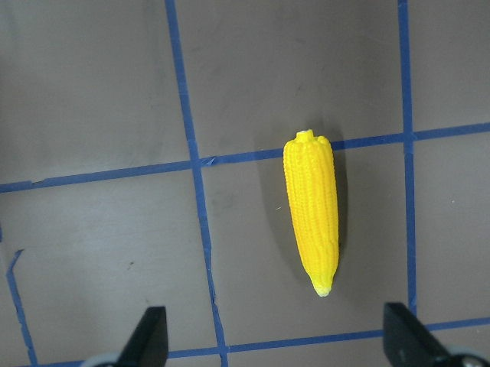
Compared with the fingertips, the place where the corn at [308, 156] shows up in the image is higher.
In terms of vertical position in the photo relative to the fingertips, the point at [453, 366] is further down.
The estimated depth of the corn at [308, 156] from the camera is 34.8 cm.
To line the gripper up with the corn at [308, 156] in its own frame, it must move 6.6 cm up.
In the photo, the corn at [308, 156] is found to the right of the gripper.
